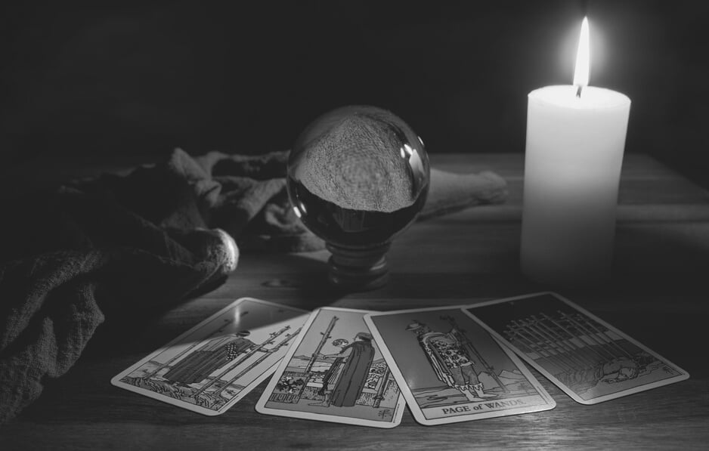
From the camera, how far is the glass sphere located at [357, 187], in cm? 56.2
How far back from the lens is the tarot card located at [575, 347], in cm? 53.6
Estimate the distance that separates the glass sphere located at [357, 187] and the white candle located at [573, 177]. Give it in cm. 12.0
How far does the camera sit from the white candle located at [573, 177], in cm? 58.3
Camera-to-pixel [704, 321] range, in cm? 56.2
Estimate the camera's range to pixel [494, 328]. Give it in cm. 55.5
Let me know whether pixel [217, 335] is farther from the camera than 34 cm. Yes
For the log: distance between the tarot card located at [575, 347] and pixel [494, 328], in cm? 4.3
